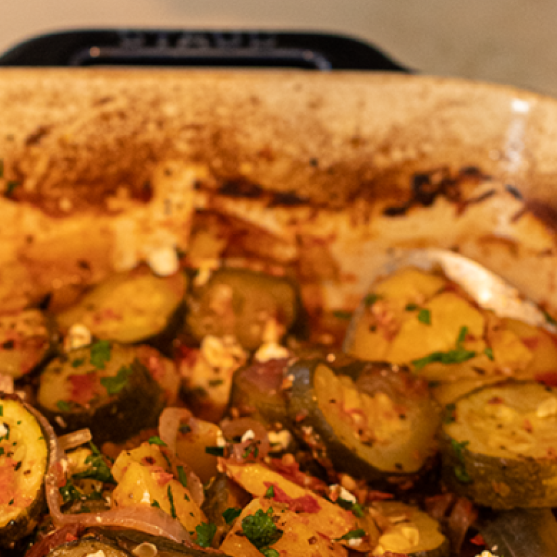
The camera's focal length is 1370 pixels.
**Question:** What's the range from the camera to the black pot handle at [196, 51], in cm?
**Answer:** Looks like 36.1 centimetres.

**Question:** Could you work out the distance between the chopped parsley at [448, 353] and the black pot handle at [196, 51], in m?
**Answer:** approx 0.106 metres

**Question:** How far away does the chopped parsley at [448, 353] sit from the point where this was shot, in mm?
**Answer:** Close to 316 millimetres.

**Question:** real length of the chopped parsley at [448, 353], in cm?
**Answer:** Best guess, 1.4 centimetres.

